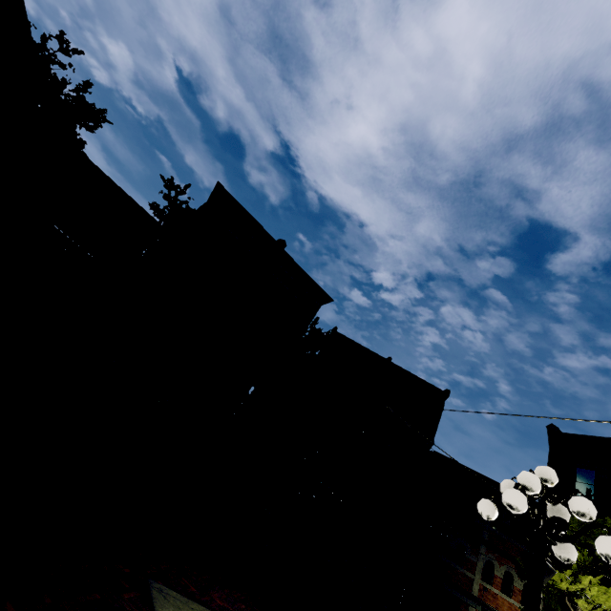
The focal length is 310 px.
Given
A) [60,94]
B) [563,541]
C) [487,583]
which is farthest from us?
[487,583]

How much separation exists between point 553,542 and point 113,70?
4258 inches

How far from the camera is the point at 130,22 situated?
248ft

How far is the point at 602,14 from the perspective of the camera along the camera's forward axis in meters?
79.8

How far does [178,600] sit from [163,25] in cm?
11126

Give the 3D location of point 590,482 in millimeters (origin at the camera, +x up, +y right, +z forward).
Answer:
(-11114, 17884, 19172)

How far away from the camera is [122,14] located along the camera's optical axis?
74625 mm

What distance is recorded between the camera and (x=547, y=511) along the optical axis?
3.97 meters

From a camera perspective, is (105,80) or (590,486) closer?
(590,486)

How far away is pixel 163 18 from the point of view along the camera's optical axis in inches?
3059

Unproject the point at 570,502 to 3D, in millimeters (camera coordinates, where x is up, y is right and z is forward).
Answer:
(-2314, 3110, 3586)

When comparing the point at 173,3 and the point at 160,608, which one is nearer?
the point at 160,608

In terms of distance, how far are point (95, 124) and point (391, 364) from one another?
76.2 ft

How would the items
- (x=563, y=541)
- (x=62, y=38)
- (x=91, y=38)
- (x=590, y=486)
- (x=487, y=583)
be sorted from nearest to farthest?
(x=563, y=541) → (x=62, y=38) → (x=487, y=583) → (x=590, y=486) → (x=91, y=38)

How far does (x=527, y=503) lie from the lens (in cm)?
360

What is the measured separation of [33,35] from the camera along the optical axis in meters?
68.7

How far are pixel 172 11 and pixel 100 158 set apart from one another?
41.6 metres

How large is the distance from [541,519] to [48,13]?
112249mm

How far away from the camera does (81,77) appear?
74000 mm

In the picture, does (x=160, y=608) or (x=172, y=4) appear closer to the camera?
(x=160, y=608)

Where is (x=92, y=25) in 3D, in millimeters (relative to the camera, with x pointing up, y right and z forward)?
(66955, -50986, 73000)

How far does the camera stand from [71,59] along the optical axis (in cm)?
7256

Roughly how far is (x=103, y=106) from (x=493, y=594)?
10840 centimetres
